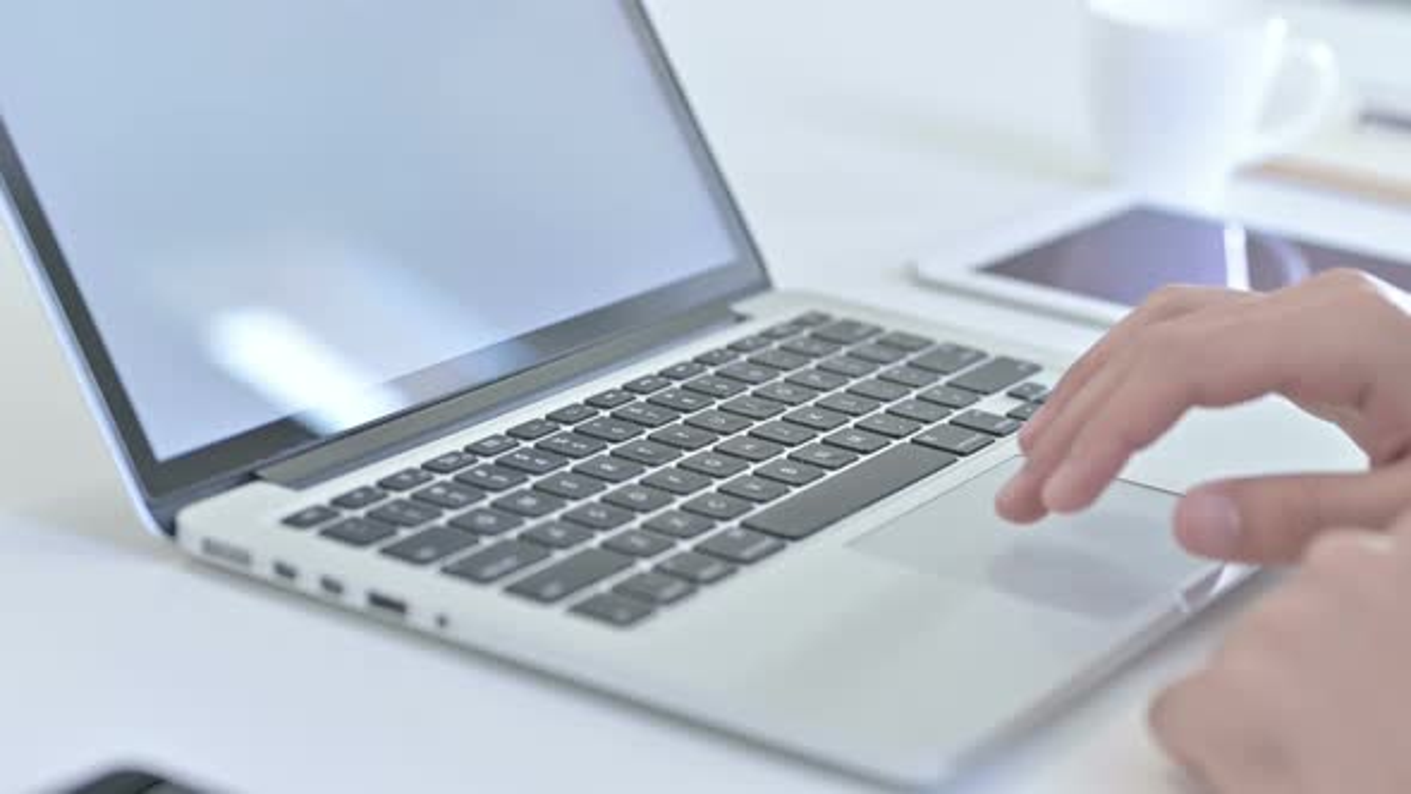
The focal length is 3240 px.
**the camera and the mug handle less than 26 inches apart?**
Nope

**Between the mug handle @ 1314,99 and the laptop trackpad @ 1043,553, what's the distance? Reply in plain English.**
Roughly 22.9 inches.

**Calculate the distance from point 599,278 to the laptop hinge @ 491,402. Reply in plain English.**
About 3.9 inches, straight-line.

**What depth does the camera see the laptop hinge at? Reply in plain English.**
Estimated at 43.7 inches.

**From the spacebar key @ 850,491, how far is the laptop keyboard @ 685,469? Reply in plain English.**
I'd say 2.1 inches.

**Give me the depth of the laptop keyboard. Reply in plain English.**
The laptop keyboard sits about 41.4 inches away.

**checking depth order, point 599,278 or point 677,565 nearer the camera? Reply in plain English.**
Point 677,565 is closest.

